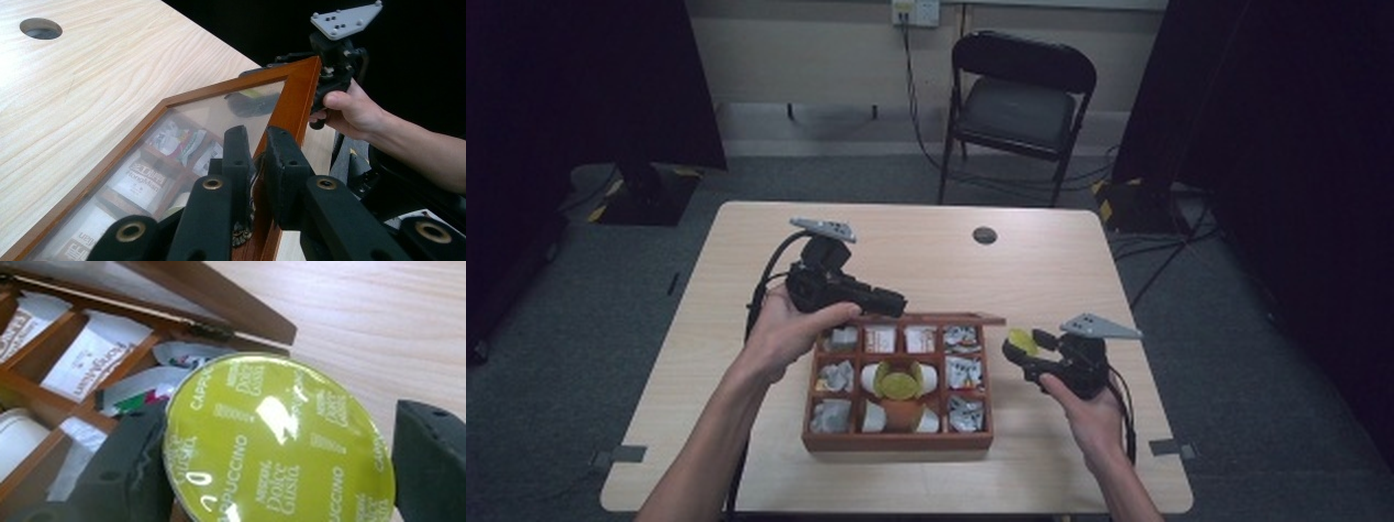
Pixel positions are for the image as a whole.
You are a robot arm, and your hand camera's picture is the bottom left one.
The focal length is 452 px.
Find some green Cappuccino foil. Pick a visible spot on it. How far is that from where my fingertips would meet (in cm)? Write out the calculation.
Where the fingertips would meet: pixel (281, 434), depth ≈ 11.2 cm
Green Cappuccino foil: pixel (278, 460), depth ≈ 8.4 cm
Forward = object depth - fingertip depth = 8.4 - 11.2 = -2.8 cm
Right of the fingertips ≈ -0.3 cm
Down from the fingertips ≈ 0.3 cm
Straight-line distance = √(forward² + right² + down²) = √((-2.8)² + (-0.3)² + 0.3²) = 2.8 cm
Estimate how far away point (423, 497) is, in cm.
8.5
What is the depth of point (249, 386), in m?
0.093
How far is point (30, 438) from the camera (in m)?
0.198
